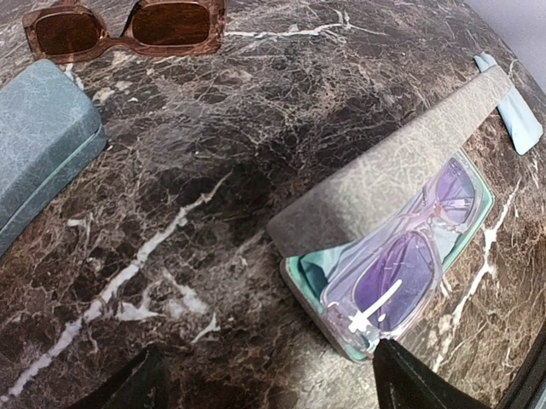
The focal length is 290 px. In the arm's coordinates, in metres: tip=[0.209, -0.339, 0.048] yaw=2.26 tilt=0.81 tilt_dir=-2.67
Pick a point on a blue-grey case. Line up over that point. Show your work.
Blue-grey case: at (52, 131)
Spot straight below the gripper: (254, 348)
Offset right in the picture ≈ -0.102 m
Offset up in the picture ≈ 0.089 m
Picture right, in the arm's axes = (cos(yaw), sin(yaw)) = (cos(2.26), sin(2.26)) = (-0.636, 0.772)
Picture up, in the arm's axes = (-sin(yaw), cos(yaw)) = (-0.772, -0.636)
Move = offset right × picture right + offset up × picture up = -0.102 × (-0.636, 0.772) + 0.089 × (-0.772, -0.636) = (-0.004, -0.135) m
Target = tip + move = (0.209, -0.339) + (-0.004, -0.135) = (0.205, -0.474) m
Distance to move = √((-0.004)² + (-0.135)²) = 0.135 m
Lined up already (within 0.02 m)? 0.135 ≥ 0.02, so no
